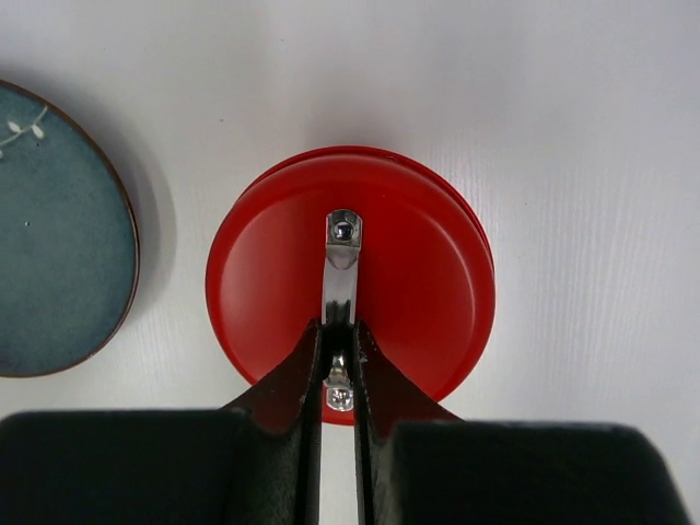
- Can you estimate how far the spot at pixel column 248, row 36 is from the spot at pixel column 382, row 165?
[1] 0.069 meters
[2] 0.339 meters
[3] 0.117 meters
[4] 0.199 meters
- 4
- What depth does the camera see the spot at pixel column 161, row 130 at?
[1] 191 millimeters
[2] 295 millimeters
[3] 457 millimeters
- 2
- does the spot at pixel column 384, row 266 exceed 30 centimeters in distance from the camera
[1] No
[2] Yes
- 1
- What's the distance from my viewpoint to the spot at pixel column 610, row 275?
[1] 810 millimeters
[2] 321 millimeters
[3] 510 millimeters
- 2
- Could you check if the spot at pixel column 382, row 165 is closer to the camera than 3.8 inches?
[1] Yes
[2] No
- 2
